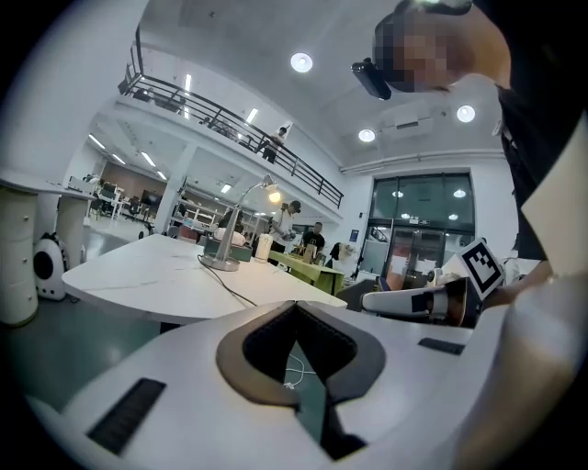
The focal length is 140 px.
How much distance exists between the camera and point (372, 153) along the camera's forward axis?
4580 mm

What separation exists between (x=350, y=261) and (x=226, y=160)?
4.596m

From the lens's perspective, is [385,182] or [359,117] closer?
[359,117]

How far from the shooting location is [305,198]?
4150 millimetres

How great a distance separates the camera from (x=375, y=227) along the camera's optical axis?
449.2 cm

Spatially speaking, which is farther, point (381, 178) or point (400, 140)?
point (381, 178)

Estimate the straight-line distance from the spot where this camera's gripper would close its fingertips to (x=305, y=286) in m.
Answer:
0.482

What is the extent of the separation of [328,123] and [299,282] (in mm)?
5767

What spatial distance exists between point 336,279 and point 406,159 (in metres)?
4.687

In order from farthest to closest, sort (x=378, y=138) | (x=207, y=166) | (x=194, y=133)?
(x=378, y=138)
(x=207, y=166)
(x=194, y=133)

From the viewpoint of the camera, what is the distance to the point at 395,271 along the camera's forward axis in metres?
3.595

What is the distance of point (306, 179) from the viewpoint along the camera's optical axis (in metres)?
4.457

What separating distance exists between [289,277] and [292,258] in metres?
1.378

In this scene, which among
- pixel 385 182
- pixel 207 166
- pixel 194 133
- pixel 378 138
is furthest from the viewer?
pixel 385 182

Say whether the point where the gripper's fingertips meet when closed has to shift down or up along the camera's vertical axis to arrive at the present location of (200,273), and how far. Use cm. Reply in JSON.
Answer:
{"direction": "down", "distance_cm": 5.8}

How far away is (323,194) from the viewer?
194.68 inches

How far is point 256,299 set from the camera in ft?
1.014

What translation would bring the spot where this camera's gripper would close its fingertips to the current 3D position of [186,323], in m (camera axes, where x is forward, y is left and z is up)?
(0.047, 0.169, -0.081)

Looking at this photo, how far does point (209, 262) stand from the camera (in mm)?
435

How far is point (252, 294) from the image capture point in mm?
335

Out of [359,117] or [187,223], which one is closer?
[187,223]

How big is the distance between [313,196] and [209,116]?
3638mm

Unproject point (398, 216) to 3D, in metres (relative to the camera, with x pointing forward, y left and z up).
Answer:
(3.950, -3.475, 0.610)

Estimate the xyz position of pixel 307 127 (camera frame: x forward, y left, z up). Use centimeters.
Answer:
(400.5, -46.9, 365.2)

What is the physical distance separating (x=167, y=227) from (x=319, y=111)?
18.388 ft

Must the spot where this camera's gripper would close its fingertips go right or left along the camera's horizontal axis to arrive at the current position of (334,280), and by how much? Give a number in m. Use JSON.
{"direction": "right", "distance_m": 0.600}

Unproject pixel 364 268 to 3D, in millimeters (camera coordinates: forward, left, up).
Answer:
(4367, -2414, -1164)
